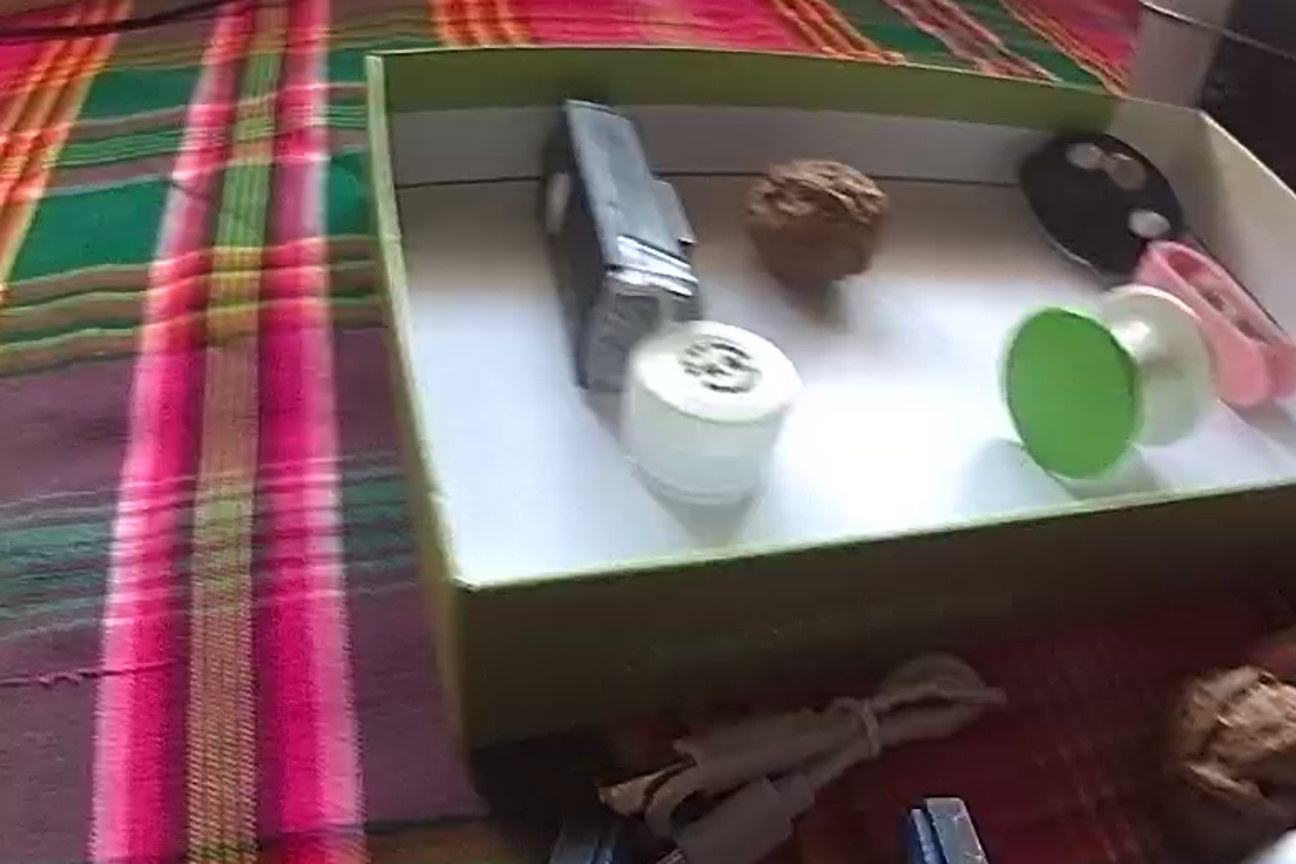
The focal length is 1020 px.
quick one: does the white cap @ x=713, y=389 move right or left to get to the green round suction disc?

right

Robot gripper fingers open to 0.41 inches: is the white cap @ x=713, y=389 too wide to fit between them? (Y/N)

Y

